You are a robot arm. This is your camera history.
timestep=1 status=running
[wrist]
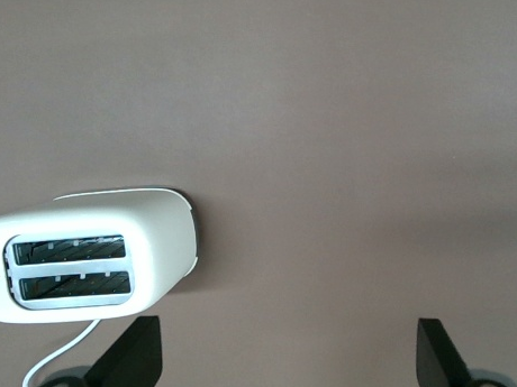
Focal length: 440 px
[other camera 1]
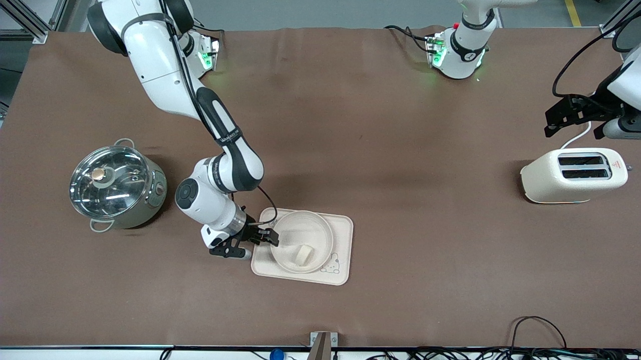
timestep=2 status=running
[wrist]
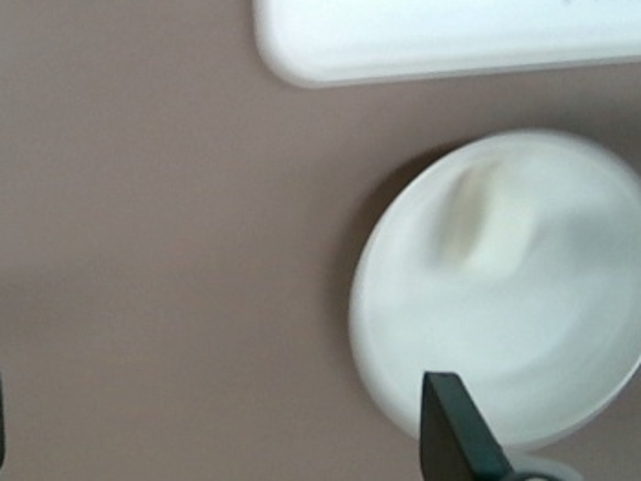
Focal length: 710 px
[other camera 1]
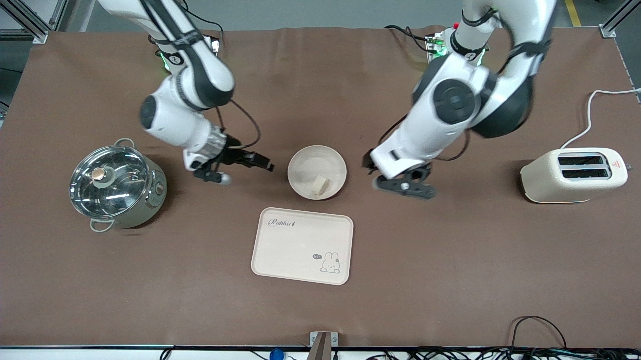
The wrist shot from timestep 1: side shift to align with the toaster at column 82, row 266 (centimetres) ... 26.2 left
